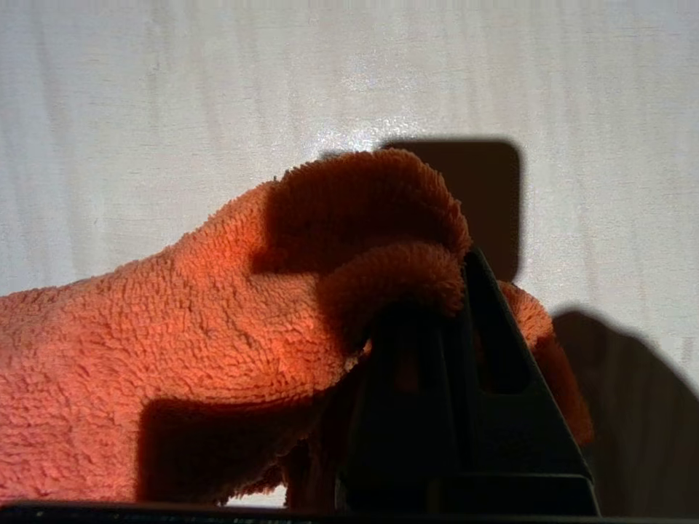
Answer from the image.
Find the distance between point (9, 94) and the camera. 15.8 centimeters
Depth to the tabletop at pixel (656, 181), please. 14.6 centimeters
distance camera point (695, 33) 14.0 centimeters
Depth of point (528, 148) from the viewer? 14.8 centimeters
